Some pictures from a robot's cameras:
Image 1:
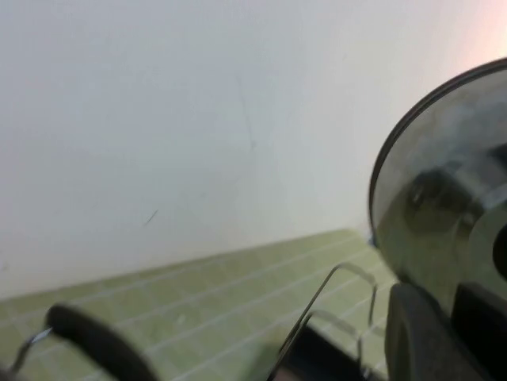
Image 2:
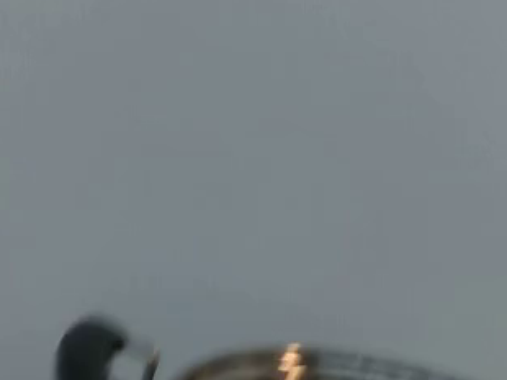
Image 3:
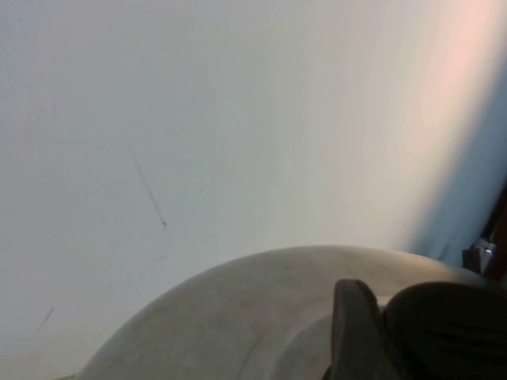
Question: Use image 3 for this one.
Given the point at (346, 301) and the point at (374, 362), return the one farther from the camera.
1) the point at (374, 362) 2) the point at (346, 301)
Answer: 2

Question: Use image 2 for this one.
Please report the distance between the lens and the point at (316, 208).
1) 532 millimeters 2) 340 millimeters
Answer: 1

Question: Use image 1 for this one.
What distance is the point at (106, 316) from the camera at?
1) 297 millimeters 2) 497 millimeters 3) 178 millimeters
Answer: 2

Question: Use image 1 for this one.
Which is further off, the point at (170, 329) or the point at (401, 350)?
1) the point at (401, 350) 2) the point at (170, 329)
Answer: 2

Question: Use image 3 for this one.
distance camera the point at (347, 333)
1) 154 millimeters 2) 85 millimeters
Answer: 2

